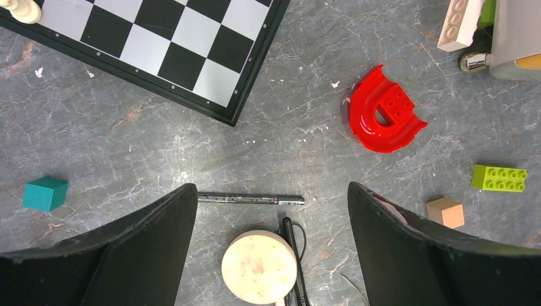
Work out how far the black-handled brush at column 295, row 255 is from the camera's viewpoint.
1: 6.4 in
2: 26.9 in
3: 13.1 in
3: 13.1 in
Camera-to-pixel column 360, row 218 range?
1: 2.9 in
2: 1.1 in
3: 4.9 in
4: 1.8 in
3: 4.9 in
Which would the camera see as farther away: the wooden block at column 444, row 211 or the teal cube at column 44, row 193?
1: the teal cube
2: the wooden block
2: the wooden block
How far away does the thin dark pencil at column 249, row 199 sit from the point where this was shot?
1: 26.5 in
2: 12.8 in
2: 12.8 in
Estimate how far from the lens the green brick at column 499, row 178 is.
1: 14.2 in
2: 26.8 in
1: 14.2 in
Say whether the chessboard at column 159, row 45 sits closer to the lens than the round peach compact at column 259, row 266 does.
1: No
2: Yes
2: Yes
